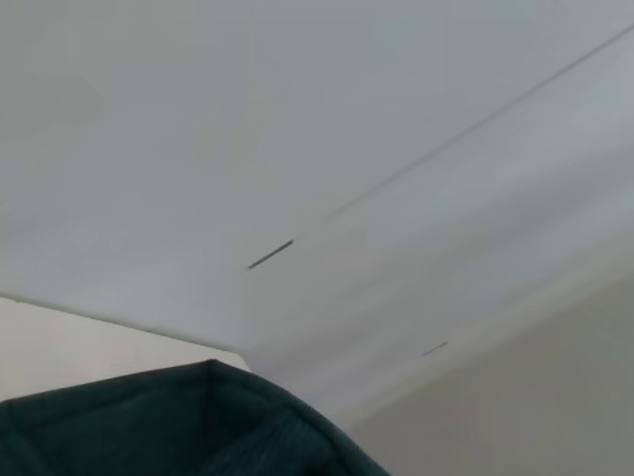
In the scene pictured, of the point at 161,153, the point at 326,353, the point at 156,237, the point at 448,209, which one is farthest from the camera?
the point at 326,353

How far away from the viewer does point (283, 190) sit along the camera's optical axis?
56.2 cm

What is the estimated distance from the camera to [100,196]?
1.511ft

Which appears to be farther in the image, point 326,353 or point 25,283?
point 326,353

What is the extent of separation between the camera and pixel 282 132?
19.30 inches

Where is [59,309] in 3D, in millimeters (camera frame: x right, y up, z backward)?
(-183, -51, -567)

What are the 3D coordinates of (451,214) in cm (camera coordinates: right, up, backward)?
(12.6, 2.2, -77.4)

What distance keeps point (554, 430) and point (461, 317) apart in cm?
51.5

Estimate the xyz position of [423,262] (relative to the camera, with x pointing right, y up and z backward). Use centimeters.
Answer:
(11.4, -2.7, -87.5)

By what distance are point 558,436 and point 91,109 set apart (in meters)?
1.42

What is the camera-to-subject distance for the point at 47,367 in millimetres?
518

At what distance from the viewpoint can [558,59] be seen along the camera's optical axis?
22.76 inches

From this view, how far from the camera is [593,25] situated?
55.8 cm

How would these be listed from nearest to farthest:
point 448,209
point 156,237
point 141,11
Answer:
point 141,11
point 156,237
point 448,209

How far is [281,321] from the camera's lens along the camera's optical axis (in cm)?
83.5

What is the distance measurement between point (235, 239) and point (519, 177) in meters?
0.30

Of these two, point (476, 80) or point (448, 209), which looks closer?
point (476, 80)

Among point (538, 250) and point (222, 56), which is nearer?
point (222, 56)

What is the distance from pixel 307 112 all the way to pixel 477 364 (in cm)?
125.2

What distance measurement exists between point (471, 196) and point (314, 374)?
0.47m

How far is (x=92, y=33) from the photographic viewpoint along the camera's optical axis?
1.131 ft

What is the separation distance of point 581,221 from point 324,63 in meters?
0.67

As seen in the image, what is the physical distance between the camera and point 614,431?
157.7 cm
